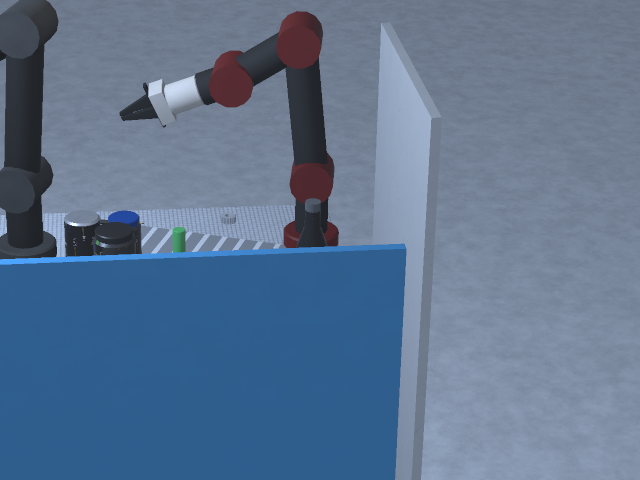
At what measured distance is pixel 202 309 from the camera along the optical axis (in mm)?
2792

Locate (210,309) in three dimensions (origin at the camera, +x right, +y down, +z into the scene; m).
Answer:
(-0.186, 0.118, 2.794)

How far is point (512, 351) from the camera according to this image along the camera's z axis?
4.603 metres

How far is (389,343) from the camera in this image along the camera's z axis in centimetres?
287.0

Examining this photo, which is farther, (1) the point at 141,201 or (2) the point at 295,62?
(1) the point at 141,201

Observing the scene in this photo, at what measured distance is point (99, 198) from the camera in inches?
215.60

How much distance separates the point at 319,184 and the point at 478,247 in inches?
73.19

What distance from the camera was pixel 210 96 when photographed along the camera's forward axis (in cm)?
336.6

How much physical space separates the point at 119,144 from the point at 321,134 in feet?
8.554

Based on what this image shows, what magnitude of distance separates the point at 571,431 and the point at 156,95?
1.528 meters

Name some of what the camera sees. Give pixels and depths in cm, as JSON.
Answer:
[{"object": "cylinder", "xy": [179, 239], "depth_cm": 345.3}]

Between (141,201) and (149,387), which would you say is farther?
(141,201)

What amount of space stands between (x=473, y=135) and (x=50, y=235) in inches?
112.39

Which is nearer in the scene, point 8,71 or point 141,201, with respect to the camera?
point 8,71

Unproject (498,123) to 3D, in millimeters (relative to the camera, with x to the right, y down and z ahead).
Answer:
(670, -437, 6169)

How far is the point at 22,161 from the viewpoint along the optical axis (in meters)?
3.317

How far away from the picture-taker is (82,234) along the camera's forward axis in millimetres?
3347

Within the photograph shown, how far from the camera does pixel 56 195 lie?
5.490 metres
